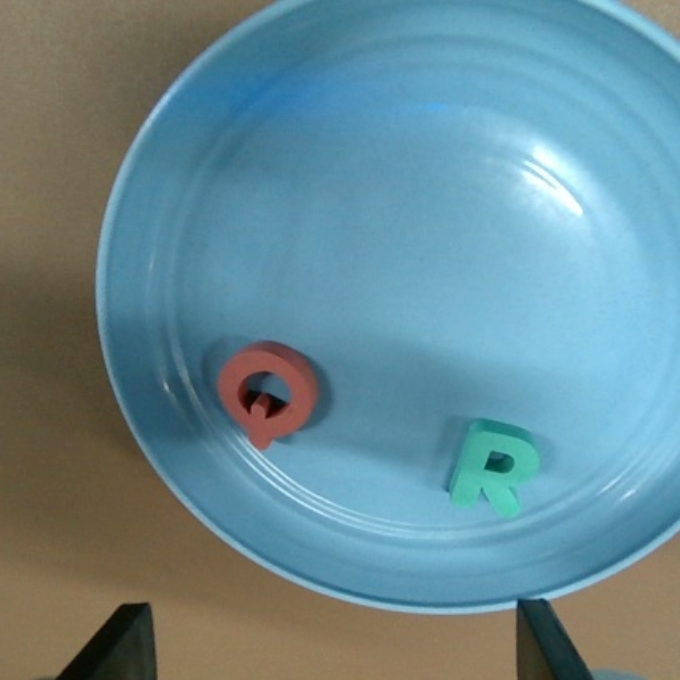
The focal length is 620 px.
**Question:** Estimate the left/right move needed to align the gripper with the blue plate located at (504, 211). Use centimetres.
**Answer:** Right 4.8 centimetres

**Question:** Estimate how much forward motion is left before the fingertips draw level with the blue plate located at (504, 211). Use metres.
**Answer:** About 0.028 metres

